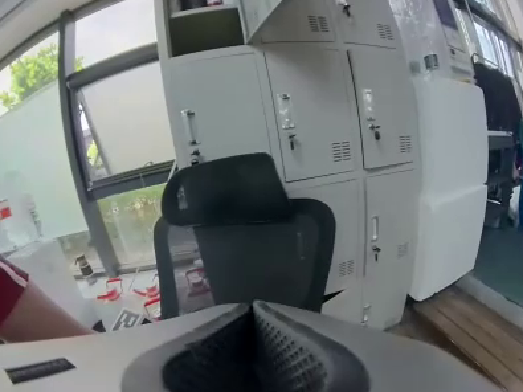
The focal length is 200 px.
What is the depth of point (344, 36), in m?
0.546
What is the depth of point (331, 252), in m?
0.435
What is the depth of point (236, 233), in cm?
53.5
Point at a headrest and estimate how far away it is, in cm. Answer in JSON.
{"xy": [233, 191], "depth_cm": 49.9}
